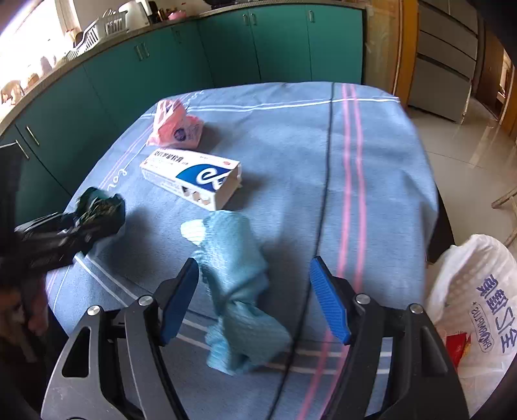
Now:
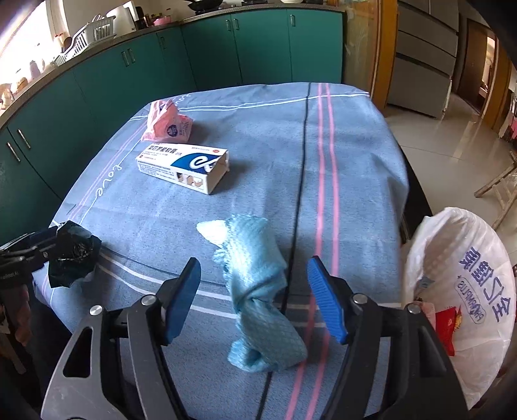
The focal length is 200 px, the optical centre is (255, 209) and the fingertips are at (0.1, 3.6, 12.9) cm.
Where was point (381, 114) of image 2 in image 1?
[413, 124]
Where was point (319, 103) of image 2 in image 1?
[345, 108]
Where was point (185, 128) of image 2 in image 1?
[195, 131]
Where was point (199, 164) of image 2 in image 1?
[207, 179]
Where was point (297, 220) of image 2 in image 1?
[317, 253]
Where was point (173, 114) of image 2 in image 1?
[181, 116]
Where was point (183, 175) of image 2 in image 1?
[189, 190]
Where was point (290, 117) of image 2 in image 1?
[312, 123]
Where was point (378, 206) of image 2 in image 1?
[408, 240]
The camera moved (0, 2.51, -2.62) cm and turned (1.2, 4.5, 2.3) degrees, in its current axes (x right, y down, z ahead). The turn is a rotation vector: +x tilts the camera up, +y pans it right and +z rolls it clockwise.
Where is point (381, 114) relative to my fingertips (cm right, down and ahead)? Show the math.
Match in image 1: (413, 124)
Lens distortion: significant, but it mostly cancels in the depth
With the camera's turn undone = (413, 124) rotated by (-1.2, -4.5, -2.3) degrees = (385, 128)
Shift in y = 128 - 114 = 14 px
Pixels from centre = 128 - 209 = -81 px
Depth = (focal length * move down - pixels from centre * move ahead) / shift = (200 * 2.51 - (-81) * (-2.62)) / 14 = (502 - 212.22) / 14 = 289.78 / 14 = 20.7 cm
Right of the camera: about 16.9 cm
Down from the camera: about -12.9 cm
From the fingertips = (right, down, depth) - fingertips = (16.9, -12.9, 20.7) - (0.1, 3.6, 12.9) = (16.8, -16.5, 7.8) cm
Would the fingertips close on that exact spot? no
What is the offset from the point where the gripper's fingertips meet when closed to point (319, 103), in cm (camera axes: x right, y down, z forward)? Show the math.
Match in image 1: (345, 108)
Lens distortion: significant, but it mostly cancels in the depth
With the camera's turn undone = (345, 108) rotated by (-1.2, -4.5, -2.3) degrees = (322, 113)
Shift in y = 113 - 103 = 10 px
Pixels from centre = 113 - 209 = -96 px
Depth = (focal length * move down - pixels from centre * move ahead) / shift = (200 * 2.51 - (-96) * (-2.62)) / 10 = (502 - 251.52) / 10 = 250.48 / 10 = 25.0 cm
Right of the camera: about 9.3 cm
Down from the camera: about -15.3 cm
From the fingertips = (right, down, depth) - fingertips = (9.3, -15.3, 25.0) - (0.1, 3.6, 12.9) = (9.2, -18.9, 12.1) cm
Would the fingertips close on that exact spot? no
